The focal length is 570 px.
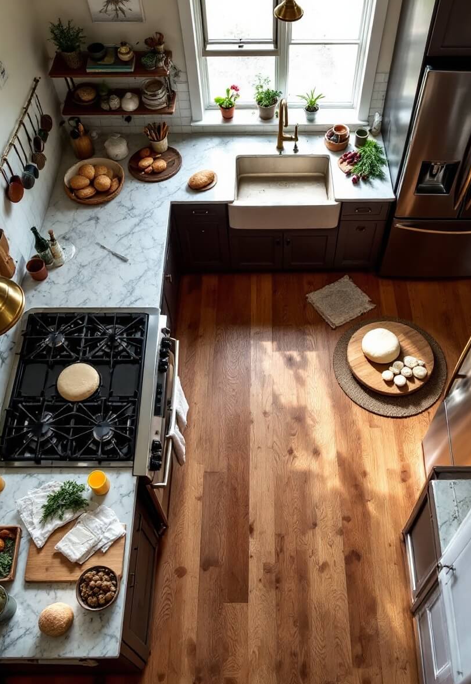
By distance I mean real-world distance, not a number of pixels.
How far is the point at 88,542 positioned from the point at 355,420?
1.93m

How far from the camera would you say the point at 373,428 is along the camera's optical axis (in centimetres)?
374

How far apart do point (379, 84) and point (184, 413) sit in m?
2.64

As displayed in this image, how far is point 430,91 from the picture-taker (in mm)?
3109

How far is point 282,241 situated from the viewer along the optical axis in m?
4.16

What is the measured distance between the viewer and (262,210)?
392 centimetres

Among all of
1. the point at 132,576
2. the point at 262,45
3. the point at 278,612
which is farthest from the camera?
the point at 262,45

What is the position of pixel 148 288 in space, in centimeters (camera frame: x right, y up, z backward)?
(-51, 32, -339)

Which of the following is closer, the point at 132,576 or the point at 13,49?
the point at 132,576

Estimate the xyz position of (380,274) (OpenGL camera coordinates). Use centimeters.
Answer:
(112, 52, -437)

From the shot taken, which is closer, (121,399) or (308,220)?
(121,399)

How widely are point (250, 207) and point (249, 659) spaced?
8.97 ft

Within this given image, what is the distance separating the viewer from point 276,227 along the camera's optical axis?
13.2 ft

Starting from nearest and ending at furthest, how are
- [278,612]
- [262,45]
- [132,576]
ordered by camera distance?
[132,576] → [278,612] → [262,45]

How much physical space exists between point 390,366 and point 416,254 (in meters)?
0.87

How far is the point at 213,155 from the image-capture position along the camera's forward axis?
413 centimetres

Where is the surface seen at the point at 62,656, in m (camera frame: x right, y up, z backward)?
(-0.68, -1.24, -2.29)

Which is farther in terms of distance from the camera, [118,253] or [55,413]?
[118,253]

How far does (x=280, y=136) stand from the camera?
3923 millimetres

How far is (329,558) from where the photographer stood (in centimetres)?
331

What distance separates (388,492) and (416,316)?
1.37 meters

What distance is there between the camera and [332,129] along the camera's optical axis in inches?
160

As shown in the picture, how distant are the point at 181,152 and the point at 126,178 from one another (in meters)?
0.46
